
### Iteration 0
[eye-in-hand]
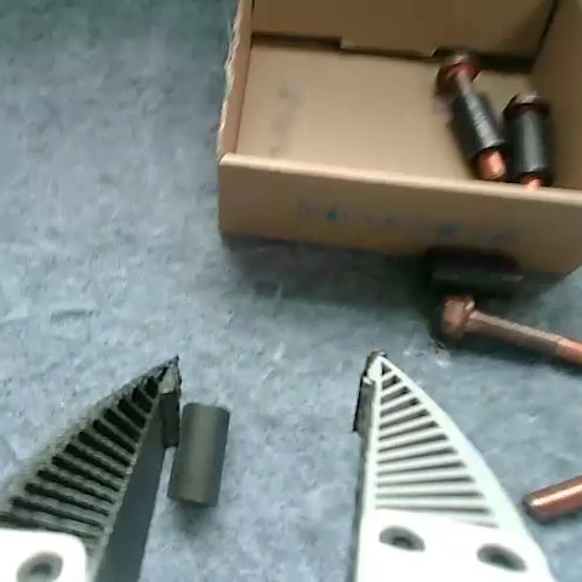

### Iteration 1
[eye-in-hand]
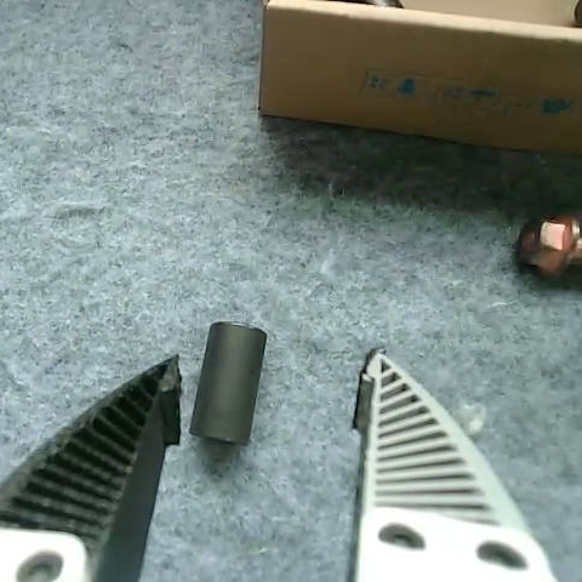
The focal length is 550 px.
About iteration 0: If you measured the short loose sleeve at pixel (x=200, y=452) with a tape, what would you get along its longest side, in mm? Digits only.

33

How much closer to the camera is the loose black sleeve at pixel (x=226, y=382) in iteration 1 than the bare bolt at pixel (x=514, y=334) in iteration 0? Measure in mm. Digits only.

54

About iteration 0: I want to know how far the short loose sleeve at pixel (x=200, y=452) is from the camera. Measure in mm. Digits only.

188

